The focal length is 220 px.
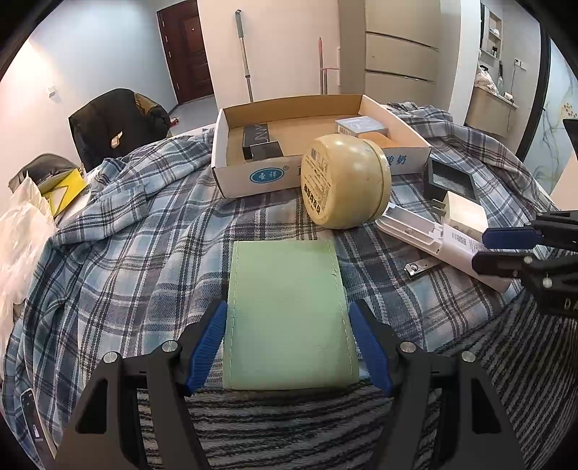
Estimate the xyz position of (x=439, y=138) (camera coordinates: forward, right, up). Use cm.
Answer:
(28.1, 25.5, 17.9)

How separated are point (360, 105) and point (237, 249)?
1.103 feet

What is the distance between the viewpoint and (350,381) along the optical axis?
9.4 cm

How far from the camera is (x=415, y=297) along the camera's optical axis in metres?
0.13

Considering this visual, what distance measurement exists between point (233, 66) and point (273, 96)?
389 mm

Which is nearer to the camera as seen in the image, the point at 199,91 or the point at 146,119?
the point at 146,119

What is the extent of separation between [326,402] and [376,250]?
119 mm

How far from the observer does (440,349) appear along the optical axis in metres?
0.11

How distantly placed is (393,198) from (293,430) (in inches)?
8.36

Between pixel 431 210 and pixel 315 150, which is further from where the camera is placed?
pixel 431 210

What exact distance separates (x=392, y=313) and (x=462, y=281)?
75mm

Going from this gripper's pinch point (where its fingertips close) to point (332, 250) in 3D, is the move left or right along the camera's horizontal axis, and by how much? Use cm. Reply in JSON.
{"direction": "right", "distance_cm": 3.0}

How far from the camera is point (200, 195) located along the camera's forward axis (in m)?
0.23

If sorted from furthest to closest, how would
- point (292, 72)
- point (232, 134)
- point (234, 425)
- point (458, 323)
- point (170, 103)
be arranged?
point (170, 103)
point (292, 72)
point (232, 134)
point (458, 323)
point (234, 425)

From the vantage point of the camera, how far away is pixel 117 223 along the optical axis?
195 mm

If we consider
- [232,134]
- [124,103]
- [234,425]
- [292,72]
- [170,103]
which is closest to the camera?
[234,425]

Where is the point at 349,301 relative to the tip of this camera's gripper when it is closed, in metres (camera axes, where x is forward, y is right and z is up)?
(0.012, 0.041, -0.004)

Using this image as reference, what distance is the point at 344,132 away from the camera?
273 millimetres

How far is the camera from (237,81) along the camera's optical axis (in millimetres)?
1241

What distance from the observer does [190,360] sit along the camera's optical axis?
0.220 feet

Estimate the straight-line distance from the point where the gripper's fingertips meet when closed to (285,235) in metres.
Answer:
0.07

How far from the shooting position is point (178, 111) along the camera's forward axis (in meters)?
2.98

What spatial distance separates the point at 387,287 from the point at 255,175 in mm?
147

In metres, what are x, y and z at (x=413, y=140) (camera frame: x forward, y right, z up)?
(0.225, 0.157, 0.130)

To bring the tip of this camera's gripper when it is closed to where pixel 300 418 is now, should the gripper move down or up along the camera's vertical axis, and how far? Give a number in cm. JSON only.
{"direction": "down", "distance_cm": 5.7}

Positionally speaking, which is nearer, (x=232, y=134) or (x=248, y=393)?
(x=248, y=393)

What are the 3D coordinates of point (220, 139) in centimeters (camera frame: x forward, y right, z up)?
(23.6, -8.2, 12.4)
